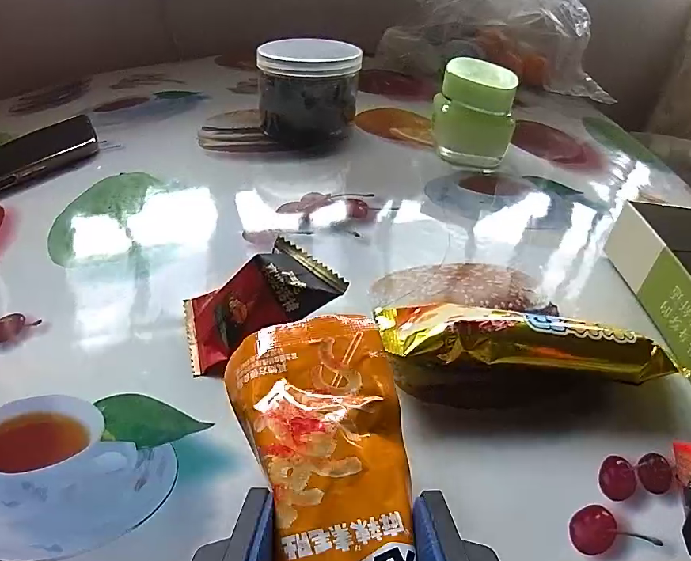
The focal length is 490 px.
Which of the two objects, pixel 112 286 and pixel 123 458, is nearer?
pixel 123 458

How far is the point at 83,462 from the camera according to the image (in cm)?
14.1

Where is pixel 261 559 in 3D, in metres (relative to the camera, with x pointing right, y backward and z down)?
(-0.017, -0.085, 0.056)

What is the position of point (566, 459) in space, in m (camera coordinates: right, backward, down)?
(0.082, -0.157, 0.063)

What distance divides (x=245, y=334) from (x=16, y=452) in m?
0.10

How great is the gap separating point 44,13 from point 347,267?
494mm

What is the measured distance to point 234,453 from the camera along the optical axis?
5.92 inches

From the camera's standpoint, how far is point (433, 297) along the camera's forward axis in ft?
0.71

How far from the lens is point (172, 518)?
13.1 cm

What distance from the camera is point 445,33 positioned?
446 mm

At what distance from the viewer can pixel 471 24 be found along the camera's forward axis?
432 millimetres

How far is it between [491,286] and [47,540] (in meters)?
0.21

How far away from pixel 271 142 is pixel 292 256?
15.6cm

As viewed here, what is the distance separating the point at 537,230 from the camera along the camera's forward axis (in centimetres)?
26.7

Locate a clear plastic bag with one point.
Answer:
(510,1)

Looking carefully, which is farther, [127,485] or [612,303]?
[612,303]

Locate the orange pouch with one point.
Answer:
[328, 436]

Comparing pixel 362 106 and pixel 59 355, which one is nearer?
pixel 59 355

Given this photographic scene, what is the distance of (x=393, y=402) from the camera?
0.13 metres
